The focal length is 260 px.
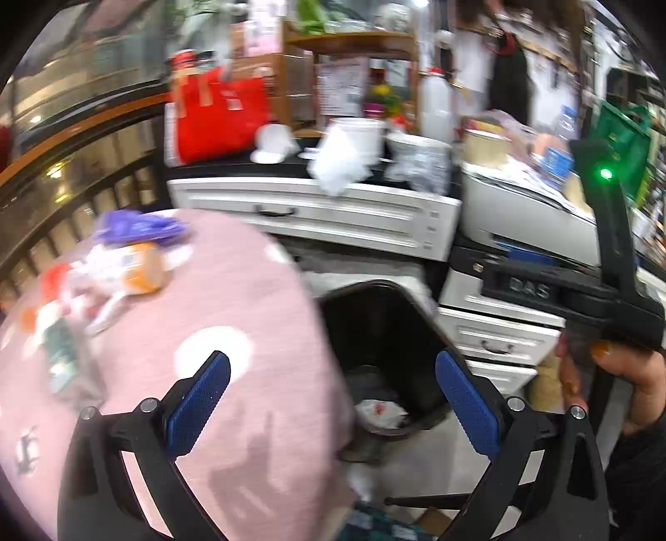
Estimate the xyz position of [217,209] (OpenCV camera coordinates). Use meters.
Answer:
(-0.319, -0.190, 0.632)

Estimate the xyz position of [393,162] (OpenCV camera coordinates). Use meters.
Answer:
(0.111, -0.218, 0.432)

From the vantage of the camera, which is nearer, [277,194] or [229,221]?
[229,221]

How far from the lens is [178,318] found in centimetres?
23.1

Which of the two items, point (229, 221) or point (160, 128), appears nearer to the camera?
point (229, 221)

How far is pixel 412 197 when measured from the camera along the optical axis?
451mm

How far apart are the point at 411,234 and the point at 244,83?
600mm

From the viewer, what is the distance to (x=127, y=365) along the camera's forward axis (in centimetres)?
18.1

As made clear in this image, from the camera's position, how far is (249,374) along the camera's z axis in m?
0.19

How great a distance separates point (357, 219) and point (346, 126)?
0.20 metres

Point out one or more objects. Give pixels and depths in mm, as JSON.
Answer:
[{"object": "cluttered black counter", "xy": [249, 166], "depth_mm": 536}, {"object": "purple bag", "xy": [141, 227], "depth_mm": 322}, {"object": "red bag", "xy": [220, 116], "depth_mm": 495}]

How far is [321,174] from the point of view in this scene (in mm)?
468

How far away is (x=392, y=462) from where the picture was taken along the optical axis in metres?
0.67

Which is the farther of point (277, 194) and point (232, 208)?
point (232, 208)

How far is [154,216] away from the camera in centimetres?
34.7

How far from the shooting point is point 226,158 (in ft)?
1.91

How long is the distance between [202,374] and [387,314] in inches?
19.14

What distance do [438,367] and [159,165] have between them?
57.17 inches
